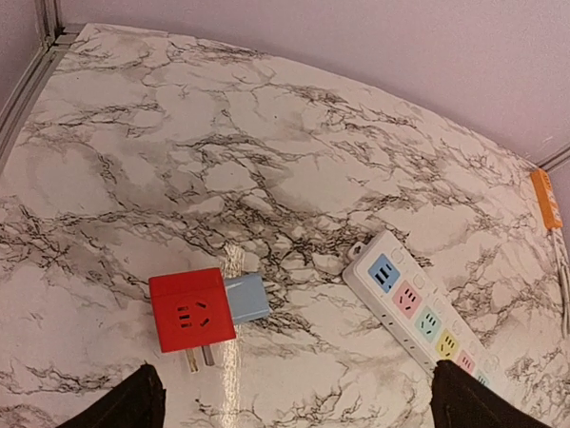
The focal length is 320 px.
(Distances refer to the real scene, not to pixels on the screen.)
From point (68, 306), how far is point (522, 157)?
3.165ft

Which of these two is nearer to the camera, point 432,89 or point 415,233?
point 415,233

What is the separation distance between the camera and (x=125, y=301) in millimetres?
265

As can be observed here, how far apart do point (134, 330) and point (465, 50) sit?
62.7 centimetres

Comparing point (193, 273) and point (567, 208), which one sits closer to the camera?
point (193, 273)

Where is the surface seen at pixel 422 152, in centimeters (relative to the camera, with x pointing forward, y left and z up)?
(50.1, -23.1, 10.4)

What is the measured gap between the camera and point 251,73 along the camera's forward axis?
43.8cm

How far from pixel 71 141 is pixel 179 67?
179 mm

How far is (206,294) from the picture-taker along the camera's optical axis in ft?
0.782

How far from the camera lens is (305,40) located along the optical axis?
46.3 cm

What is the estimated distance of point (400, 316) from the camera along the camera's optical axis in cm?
32.2

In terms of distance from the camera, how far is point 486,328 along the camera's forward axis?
1.314ft

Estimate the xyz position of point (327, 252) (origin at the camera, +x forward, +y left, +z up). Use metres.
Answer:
(0.360, -0.048, -0.043)

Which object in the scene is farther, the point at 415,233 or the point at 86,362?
the point at 415,233

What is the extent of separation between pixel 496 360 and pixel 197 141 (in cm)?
52.5

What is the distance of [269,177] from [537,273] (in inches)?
22.43

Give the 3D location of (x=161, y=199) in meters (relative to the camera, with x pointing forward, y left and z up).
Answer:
(0.317, 0.128, 0.015)

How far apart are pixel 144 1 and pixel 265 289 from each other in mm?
440

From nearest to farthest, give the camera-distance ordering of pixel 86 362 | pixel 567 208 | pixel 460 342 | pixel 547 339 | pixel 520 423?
pixel 520 423, pixel 86 362, pixel 460 342, pixel 547 339, pixel 567 208

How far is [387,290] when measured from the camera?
330mm

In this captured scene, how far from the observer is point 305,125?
0.429 m

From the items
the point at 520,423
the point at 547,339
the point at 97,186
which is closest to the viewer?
the point at 520,423

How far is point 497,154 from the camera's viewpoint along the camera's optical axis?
0.616m
